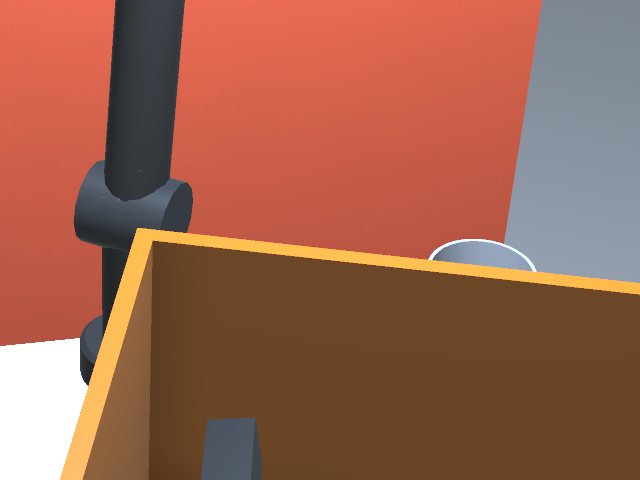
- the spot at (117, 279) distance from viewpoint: 132 centimeters
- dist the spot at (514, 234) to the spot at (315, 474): 171 centimeters
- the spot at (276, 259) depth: 117 centimeters
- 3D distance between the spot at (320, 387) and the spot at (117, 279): 19 centimeters
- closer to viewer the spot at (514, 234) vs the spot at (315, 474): the spot at (315, 474)
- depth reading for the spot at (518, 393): 122 centimeters
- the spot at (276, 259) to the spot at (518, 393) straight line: 19 centimeters
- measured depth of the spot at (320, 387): 123 centimeters
